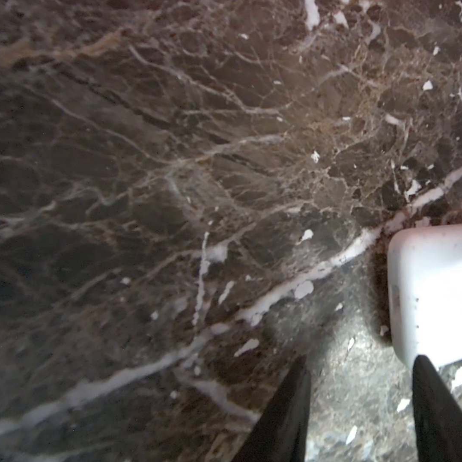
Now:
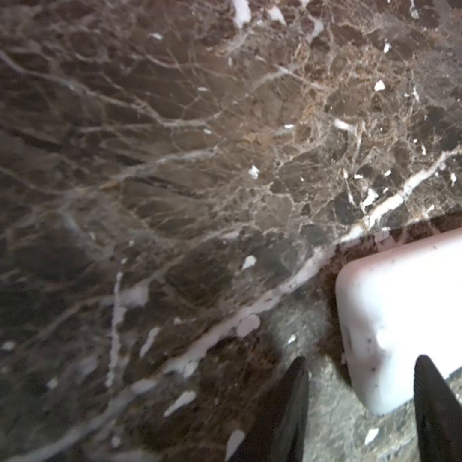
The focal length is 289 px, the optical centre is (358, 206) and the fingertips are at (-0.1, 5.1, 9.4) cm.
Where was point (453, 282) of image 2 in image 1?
out of view
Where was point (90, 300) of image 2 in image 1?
[184, 252]
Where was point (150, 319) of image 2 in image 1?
[227, 273]
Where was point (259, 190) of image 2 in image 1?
[319, 173]
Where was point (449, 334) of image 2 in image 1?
out of view
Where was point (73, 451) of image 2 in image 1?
[166, 372]
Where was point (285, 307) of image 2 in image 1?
[335, 278]
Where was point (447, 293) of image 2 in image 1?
out of view
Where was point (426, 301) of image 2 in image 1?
out of view
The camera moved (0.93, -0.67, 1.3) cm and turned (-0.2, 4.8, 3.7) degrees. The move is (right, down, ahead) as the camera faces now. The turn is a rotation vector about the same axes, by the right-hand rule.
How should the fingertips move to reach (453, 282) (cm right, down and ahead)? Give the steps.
Match in image 1: out of view, so can't triangulate
Estimated depth ≈ 12.6 cm
Right of the camera ≈ 4.2 cm
Down from the camera ≈ 3.1 cm
Offset = (right, down, depth) - fingertips = (4.2, 3.1, 12.6) - (-0.1, 5.1, 9.4) = (4.3, -2.0, 3.2) cm
Between the fingers? no
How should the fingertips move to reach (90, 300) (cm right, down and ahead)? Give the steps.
Match in image 1: (184, 252)
Lens distortion: small
Corrected for the turn = (184, 252) rotated by (0.2, -4.8, -3.7) degrees = (153, 266)
Parallax in x = 153 - 90 = 63 px
Pixels from centre = 153 - 358 = -205 px
Depth = (focal length * move right - pixels from centre * move ahead) / parallax = (289 * 0.93 - (-205) * 1.3) / 63 = (268.77 - (-266.5)) / 63 = 535.27 / 63 = 8.5 cm
Right of the camera ≈ -7.9 cm
Down from the camera ≈ 2.6 cm
Offset = (right, down, depth) - fingertips = (-7.9, 2.6, 8.5) - (-0.1, 5.1, 9.4) = (-7.8, -2.5, -0.9) cm
Between the fingers? no
